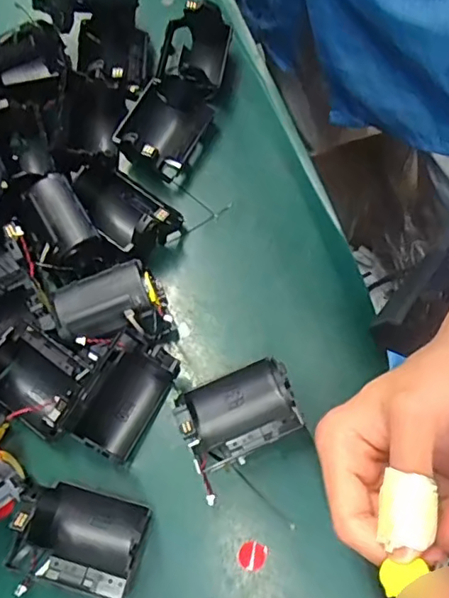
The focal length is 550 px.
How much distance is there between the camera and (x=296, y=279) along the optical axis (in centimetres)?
40.1

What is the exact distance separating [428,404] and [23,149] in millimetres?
355

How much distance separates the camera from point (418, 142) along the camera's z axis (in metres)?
0.641

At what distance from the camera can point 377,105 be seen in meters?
0.636

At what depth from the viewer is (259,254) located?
0.412m

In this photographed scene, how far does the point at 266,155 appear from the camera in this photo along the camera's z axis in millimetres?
433

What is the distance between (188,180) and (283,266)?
0.342ft

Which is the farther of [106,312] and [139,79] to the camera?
[139,79]

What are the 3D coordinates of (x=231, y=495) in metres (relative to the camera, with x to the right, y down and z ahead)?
(0.005, 0.125, 0.344)

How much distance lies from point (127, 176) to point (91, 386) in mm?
174

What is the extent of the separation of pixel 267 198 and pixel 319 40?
0.950 feet

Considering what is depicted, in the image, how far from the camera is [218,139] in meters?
0.447

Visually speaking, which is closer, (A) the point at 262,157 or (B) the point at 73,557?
(B) the point at 73,557

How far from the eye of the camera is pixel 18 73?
45.6 centimetres

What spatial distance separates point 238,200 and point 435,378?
0.749 ft

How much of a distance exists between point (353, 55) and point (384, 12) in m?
0.068

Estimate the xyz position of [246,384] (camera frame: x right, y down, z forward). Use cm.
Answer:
(1.5, 5.6, 35.9)

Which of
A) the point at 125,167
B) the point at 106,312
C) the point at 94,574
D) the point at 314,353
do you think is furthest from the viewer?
the point at 125,167

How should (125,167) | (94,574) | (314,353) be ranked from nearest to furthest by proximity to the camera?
(94,574) < (314,353) < (125,167)

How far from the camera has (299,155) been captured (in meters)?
0.421

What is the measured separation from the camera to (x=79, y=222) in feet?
1.226

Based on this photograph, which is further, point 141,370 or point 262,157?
point 262,157

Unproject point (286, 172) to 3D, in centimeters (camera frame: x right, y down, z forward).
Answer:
(4.8, -9.7, 42.1)
